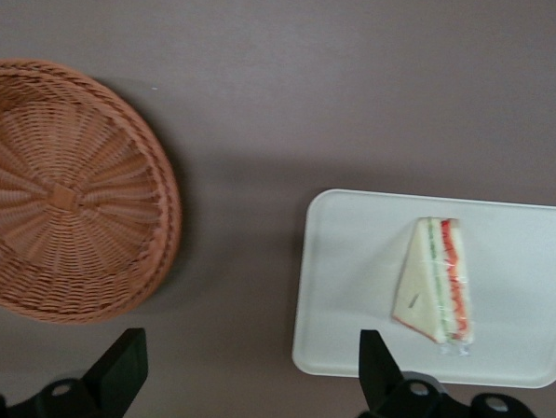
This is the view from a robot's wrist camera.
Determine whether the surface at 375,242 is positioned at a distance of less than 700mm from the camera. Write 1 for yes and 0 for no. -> 1
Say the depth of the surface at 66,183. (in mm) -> 424mm
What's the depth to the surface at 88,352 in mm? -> 507mm
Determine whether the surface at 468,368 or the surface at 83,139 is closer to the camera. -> The surface at 83,139
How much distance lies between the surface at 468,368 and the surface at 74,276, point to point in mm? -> 548mm
